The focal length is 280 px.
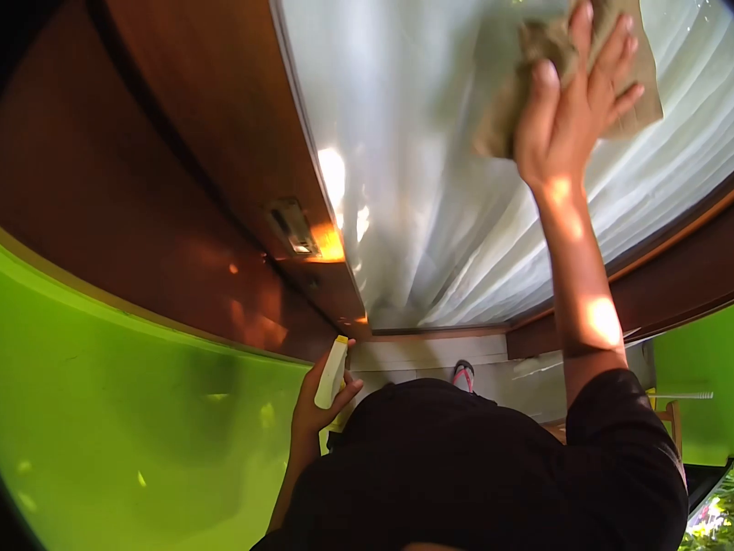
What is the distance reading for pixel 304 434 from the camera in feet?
1.096

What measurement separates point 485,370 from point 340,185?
48.02 inches

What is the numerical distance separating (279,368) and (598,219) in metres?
0.842

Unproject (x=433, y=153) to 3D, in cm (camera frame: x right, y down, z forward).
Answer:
(8.6, -16.5, 34.9)

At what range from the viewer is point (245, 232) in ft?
1.151

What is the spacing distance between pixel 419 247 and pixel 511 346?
3.229ft

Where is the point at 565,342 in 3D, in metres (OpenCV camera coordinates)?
(0.230, 0.077, 0.265)

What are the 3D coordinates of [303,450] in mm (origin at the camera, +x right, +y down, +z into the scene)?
(-92, 238, 329)

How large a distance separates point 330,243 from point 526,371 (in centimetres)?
121.0

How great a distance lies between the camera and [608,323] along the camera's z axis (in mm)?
217

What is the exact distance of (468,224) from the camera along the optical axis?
1.706 feet

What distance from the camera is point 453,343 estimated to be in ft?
4.413

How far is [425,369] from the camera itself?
131.9 centimetres

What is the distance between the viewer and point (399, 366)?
132.5 cm

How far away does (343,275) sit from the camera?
0.503 meters

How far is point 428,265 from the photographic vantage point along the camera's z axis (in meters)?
0.966
